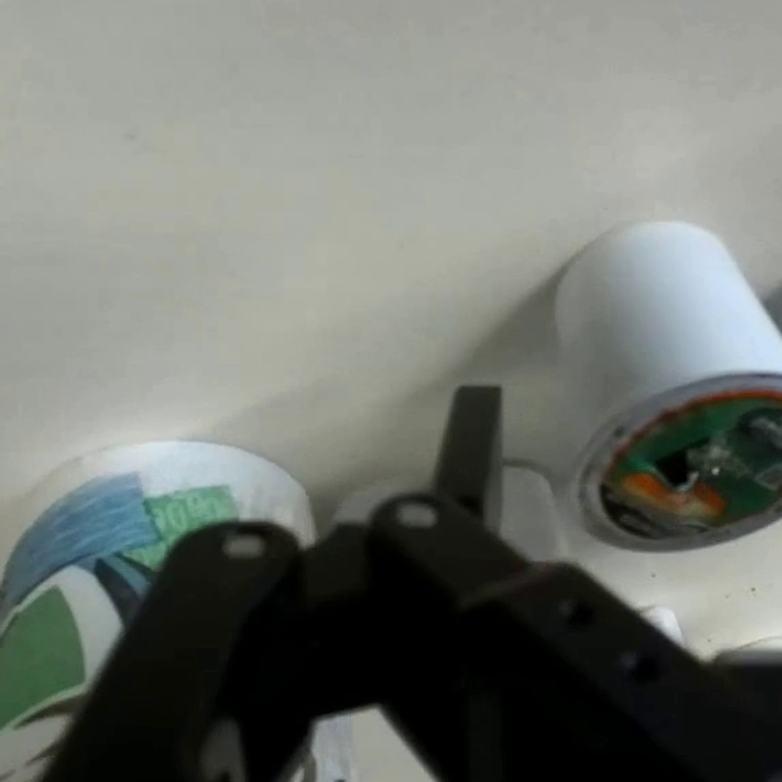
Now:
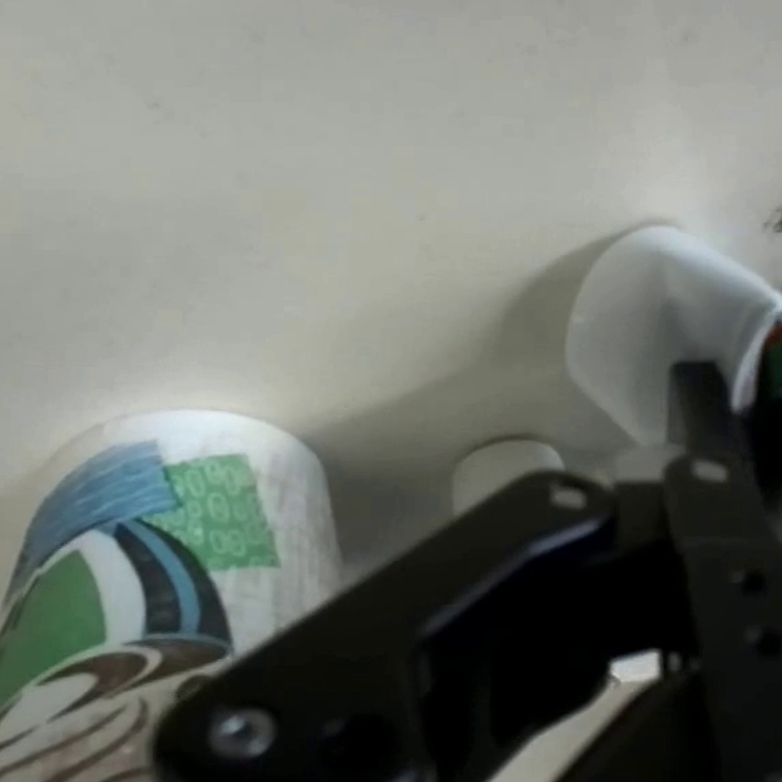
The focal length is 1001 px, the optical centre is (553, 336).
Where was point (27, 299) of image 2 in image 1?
[6, 331]
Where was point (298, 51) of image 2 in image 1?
[278, 79]
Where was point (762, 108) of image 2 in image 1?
[745, 131]
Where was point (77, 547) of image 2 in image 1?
[55, 584]
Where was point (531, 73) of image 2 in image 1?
[514, 99]
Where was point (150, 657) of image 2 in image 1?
hidden
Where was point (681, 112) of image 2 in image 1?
[665, 136]
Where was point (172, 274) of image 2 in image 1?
[153, 304]
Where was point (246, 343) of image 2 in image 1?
[229, 372]
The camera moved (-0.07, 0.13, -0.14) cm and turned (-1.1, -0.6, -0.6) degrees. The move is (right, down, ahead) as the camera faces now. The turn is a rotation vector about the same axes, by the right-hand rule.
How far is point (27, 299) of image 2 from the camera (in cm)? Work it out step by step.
Same point in image 1: (6, 331)
Lens distortion: small
Corrected for the turn = (6, 331) rotated by (1.1, 0.6, 0.6) degrees = (20, 306)
Disparity in x = 20 − 27 = -7 px, too small to triangulate
Depth ≈ 17.4 cm
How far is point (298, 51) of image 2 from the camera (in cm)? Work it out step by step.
Same point in image 1: (278, 79)
Lens distortion: small
Corrected for the turn = (278, 79) rotated by (1.1, 0.6, 0.6) degrees = (291, 56)
Disparity in x = 291 − 298 = -7 px, too small to triangulate
Depth ≈ 15.0 cm
